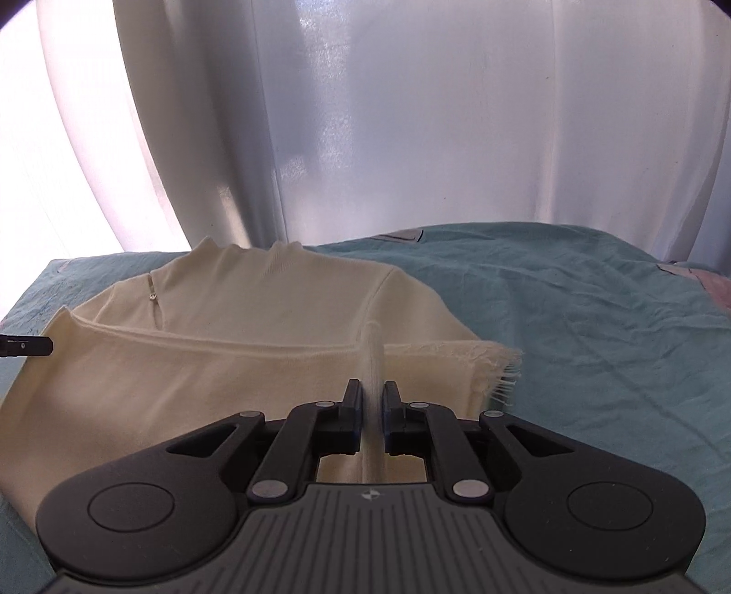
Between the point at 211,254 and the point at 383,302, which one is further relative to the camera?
the point at 211,254

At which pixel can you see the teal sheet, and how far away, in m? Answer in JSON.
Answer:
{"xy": [594, 320], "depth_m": 0.221}

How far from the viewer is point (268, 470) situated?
61mm

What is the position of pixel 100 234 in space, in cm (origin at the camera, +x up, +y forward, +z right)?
(14.6, 50.0, -52.8)

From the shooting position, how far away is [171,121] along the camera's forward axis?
12.31 inches

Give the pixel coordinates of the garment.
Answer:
[206,366]

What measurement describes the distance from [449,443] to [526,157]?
0.37 metres

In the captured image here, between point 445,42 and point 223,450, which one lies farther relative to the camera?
point 445,42

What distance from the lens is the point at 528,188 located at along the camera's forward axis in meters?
0.36

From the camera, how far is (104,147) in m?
0.37

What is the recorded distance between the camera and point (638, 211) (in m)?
0.33

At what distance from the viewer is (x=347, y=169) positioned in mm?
387

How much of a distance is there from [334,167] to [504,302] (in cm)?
26.2

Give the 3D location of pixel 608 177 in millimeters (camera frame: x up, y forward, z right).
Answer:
(160, 318, 289)

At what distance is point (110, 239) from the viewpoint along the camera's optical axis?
19.95 inches

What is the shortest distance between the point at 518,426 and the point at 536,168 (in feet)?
1.20

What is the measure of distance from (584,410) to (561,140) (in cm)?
30.2

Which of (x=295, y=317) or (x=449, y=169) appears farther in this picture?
(x=449, y=169)

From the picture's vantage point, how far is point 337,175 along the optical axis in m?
0.39
